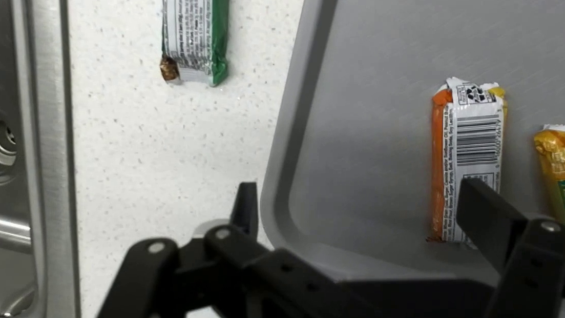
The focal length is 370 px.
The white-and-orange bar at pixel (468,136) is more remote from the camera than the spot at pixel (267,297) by 5.7 in.
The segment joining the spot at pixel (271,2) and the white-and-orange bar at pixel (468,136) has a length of 6.2 in.
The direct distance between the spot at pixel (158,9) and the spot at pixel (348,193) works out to 7.7 in.
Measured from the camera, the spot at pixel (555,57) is 9.3 in away.
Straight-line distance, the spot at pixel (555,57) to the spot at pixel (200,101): 9.6 in.
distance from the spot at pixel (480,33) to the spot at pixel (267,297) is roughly 9.0 in
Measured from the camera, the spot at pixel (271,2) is 10.0 in away.
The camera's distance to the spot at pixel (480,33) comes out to 9.4 in.
